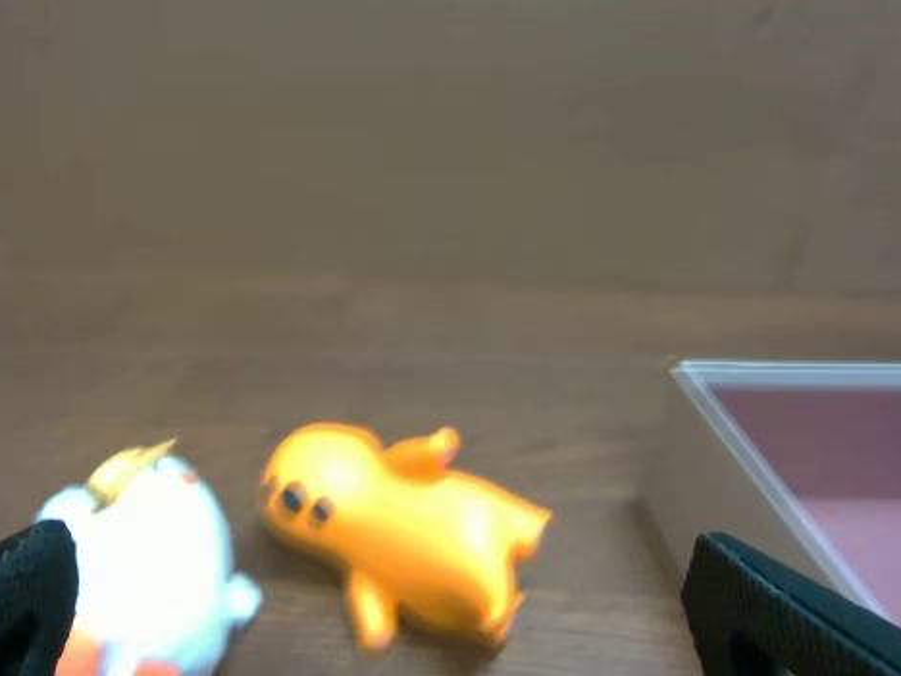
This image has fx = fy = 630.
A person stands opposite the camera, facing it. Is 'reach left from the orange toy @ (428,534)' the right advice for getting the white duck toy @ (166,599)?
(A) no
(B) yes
(A) no
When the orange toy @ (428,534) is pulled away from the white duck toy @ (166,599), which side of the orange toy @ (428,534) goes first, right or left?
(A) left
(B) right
(B) right
